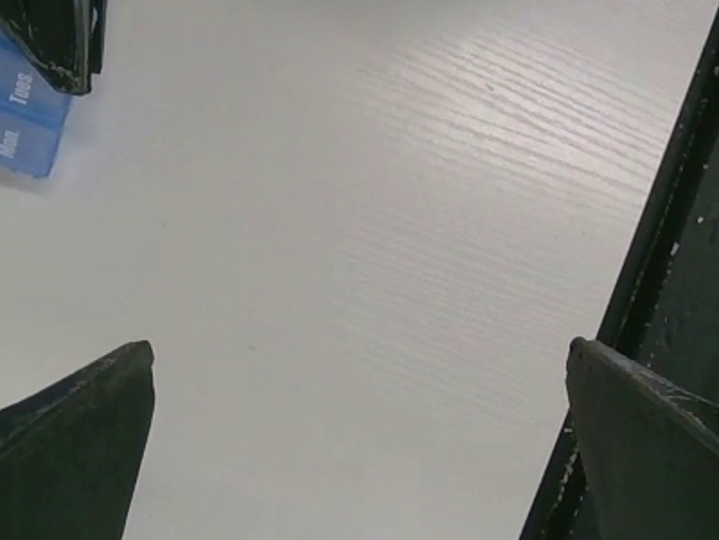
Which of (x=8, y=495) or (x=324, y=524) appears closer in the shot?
(x=8, y=495)

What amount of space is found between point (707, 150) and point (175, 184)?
0.924ft

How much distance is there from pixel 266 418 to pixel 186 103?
16.5 centimetres

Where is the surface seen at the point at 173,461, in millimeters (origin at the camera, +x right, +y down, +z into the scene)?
(-94, 97, 357)

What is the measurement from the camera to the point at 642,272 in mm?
374

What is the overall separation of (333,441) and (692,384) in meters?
0.19

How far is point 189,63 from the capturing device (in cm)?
35.4

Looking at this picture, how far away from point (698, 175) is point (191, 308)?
0.28 m

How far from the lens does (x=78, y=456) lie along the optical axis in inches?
4.45

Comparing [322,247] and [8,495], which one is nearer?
[8,495]

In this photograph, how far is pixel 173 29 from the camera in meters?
0.35

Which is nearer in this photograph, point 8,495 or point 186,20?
point 8,495

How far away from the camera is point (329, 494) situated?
362 mm

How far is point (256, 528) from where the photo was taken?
0.36 meters

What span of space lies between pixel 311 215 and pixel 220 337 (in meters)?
0.08

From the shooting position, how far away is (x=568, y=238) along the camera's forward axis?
37.0 cm

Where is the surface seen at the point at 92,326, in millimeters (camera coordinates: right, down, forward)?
(-134, 28, 353)

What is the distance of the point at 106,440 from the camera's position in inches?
4.92

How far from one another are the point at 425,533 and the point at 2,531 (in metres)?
0.30

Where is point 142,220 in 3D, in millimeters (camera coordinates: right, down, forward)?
(-109, -25, 354)

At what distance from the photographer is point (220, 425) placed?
35.8 centimetres
